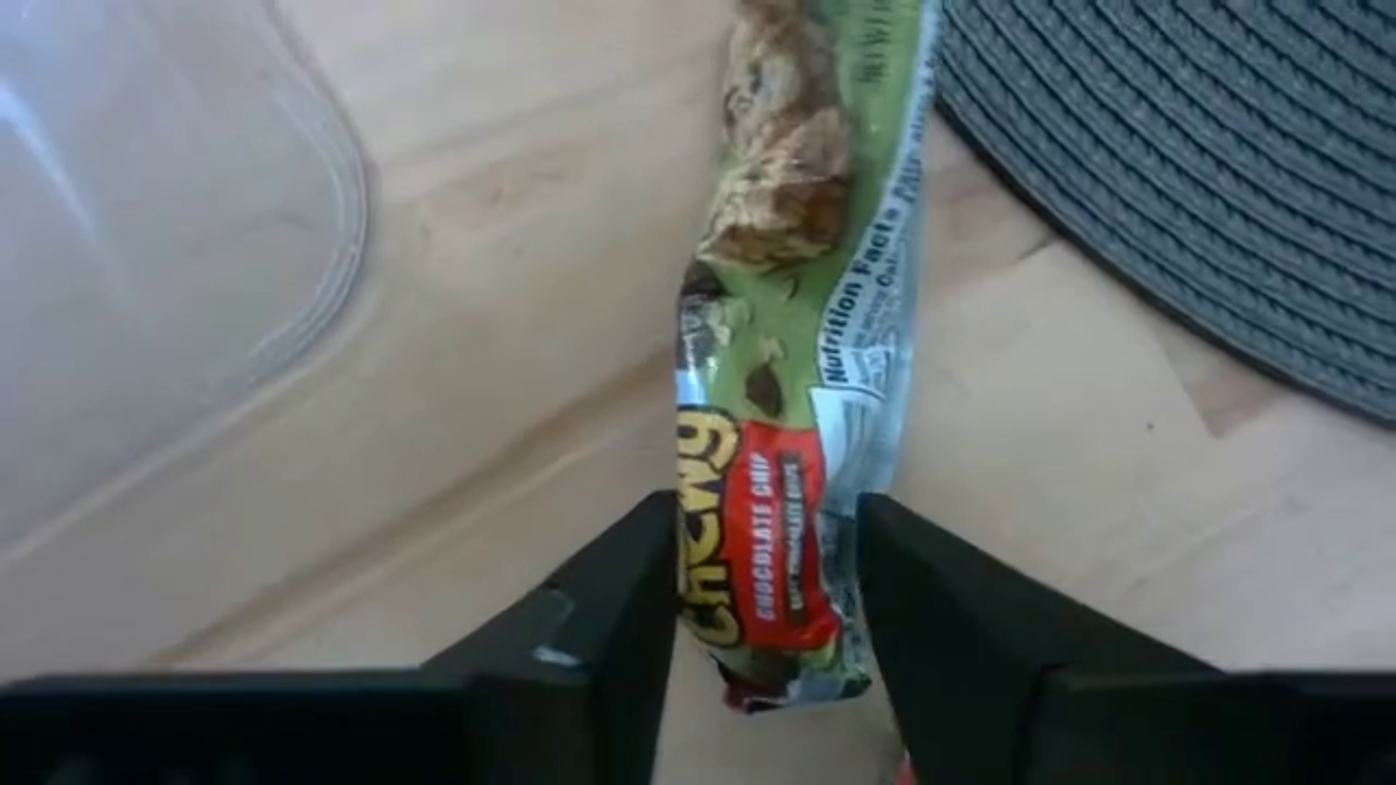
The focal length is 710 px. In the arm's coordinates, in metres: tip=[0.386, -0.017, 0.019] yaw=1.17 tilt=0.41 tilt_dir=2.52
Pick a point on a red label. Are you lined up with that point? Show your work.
Red label: pixel (768, 589)
Where the gripper would land: (769, 521)
Error right in the image ≈ -0.002 m
Error up in the image ≈ -0.007 m
Image right, in the arm's axes = (cos(yaw), sin(yaw)) = (cos(1.17), sin(1.17)) = (0.390, 0.921)
Image up, in the arm's axes = (-sin(yaw), cos(yaw)) = (-0.921, 0.390)
Move = error right × image right + error up × image up = -0.002 × (0.390, 0.921) + (-0.007) × (-0.921, 0.390) = (0.006, -0.005) m
Target = tip + move = (0.386, -0.017) + (0.006, -0.005) = (0.392, -0.022) m
Length of the move = √(0.006² + (-0.005)²) = 0.008 m
Lined up (within 0.02 m)? 0.008 < 0.02, so yes
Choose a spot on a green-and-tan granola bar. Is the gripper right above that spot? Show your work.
Green-and-tan granola bar: pixel (797, 373)
Where the gripper would land: (769, 521)
Error right in the image ≈ 0.002 m
Error up in the image ≈ 0.021 m
Image right, in the arm's axes = (cos(yaw), sin(yaw)) = (cos(1.17), sin(1.17)) = (0.390, 0.921)
Image up, in the arm's axes = (-sin(yaw), cos(yaw)) = (-0.921, 0.390)
Move = error right × image right + error up × image up = 0.002 × (0.390, 0.921) + 0.021 × (-0.921, 0.390) = (-0.019, 0.010) m
Target = tip + move = (0.386, -0.017) + (-0.019, 0.010) = (0.367, -0.007) m
Length of the move = √((-0.019)² + 0.010²) = 0.021 m
Lined up (within 0.02 m)? 0.021 ≥ 0.02, so no
